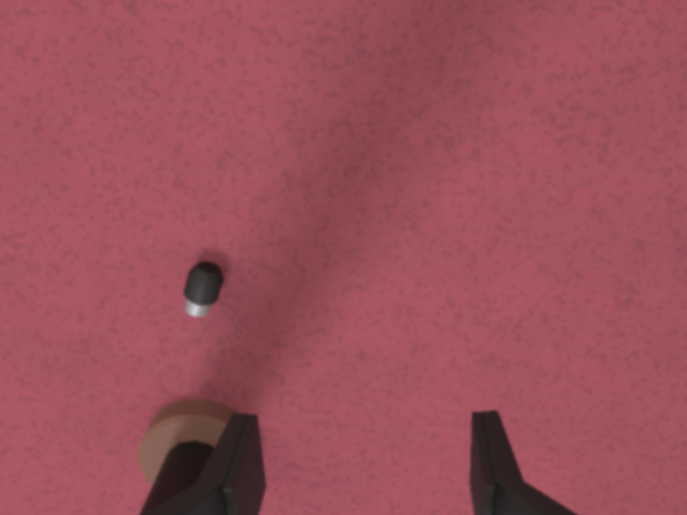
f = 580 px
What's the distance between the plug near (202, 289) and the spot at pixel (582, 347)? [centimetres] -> approx. 27.6 centimetres
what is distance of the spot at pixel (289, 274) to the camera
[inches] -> approx. 16.4 inches
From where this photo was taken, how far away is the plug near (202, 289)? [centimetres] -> approx. 39.9 centimetres
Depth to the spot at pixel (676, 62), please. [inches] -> approx. 13.1 inches
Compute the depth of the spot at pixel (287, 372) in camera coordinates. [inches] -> approx. 17.9 inches
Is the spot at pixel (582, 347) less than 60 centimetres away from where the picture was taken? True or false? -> true
